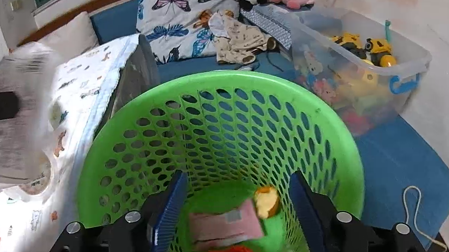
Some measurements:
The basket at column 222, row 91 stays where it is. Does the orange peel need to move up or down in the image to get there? Up
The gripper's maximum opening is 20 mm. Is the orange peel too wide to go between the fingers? Yes
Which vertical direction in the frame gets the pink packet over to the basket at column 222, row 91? Up
